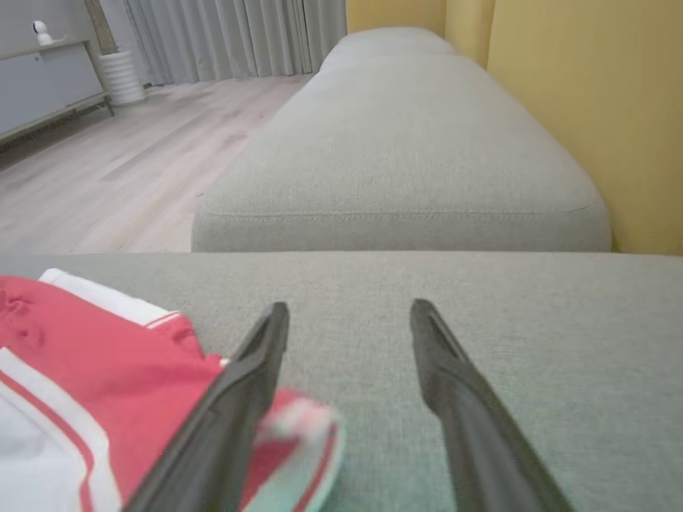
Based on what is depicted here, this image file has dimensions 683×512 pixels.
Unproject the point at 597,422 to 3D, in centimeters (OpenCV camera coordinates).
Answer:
(11.9, 7.7, 15.3)

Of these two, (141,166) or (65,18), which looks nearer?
(141,166)

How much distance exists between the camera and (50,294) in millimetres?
241

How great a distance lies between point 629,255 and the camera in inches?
11.09

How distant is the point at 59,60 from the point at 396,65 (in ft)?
7.496

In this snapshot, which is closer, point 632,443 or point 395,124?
point 632,443

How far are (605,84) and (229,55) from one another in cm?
347.5

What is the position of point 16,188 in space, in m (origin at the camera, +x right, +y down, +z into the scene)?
(-1.476, -0.307, 1.591)

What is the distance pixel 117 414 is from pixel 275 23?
3.579 metres

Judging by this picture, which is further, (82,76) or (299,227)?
(82,76)

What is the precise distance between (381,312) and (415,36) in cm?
175.8

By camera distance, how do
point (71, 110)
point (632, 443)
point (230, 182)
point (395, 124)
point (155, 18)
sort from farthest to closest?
point (155, 18), point (71, 110), point (395, 124), point (230, 182), point (632, 443)

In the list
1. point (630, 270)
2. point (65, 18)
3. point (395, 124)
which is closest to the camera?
point (630, 270)

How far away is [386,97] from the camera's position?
71.4 centimetres

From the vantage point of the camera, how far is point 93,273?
301 mm

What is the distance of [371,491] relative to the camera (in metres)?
0.135

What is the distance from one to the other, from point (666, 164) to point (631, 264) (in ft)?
0.677

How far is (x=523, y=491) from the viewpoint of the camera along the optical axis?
5.2cm

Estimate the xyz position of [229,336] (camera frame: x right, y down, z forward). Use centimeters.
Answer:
(-6.9, 4.9, 21.4)

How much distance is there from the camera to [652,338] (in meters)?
0.194

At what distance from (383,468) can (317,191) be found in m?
0.366

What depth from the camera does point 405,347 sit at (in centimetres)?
19.8

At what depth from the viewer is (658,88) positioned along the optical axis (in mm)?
394
